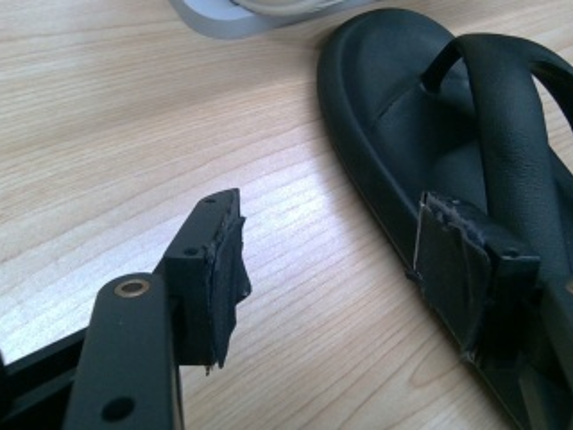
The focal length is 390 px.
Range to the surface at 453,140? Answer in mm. About 199 millimeters from the camera.
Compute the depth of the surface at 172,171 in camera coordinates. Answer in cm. Approximately 17.0 centimeters.
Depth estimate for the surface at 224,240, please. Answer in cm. Approximately 8.8 centimeters.
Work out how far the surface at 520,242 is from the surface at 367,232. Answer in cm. Just about 10.6 centimeters.
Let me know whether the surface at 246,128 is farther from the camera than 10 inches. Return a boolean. false
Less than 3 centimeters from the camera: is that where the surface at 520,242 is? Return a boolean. false
